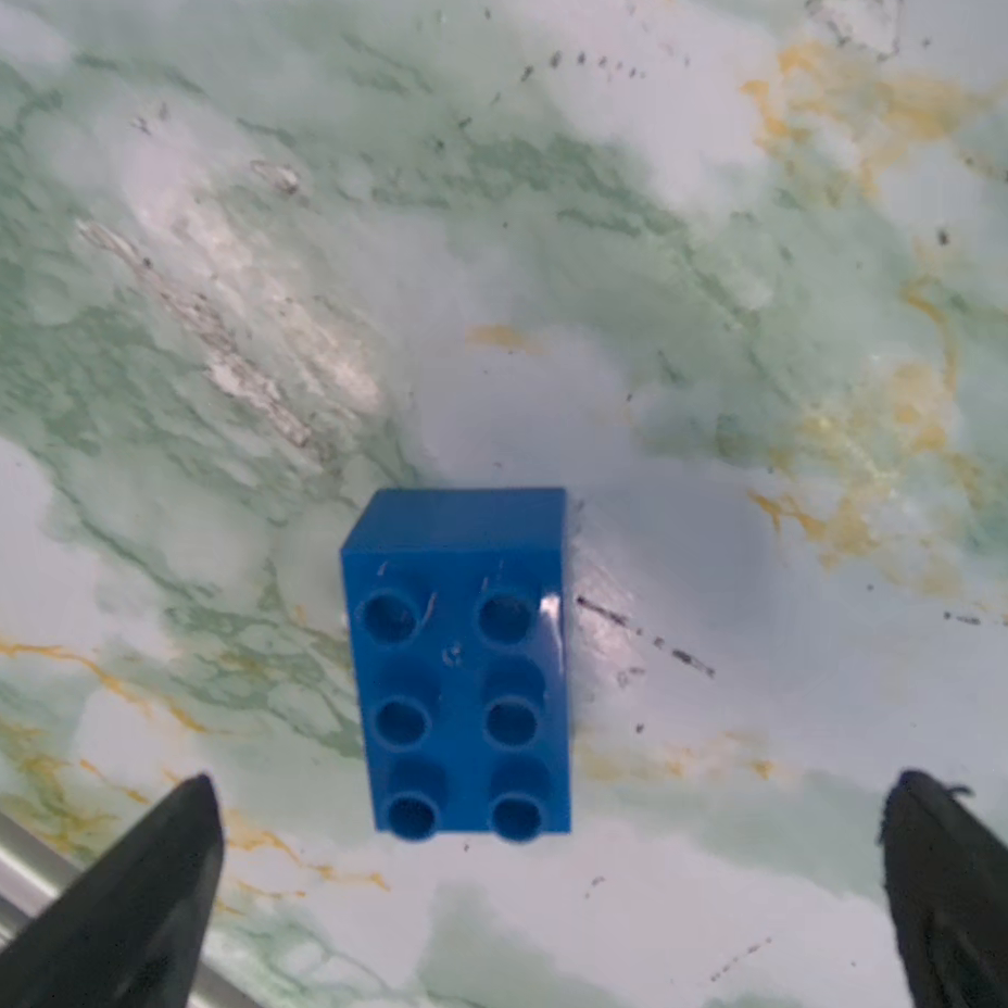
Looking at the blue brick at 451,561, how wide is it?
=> 31 millimeters
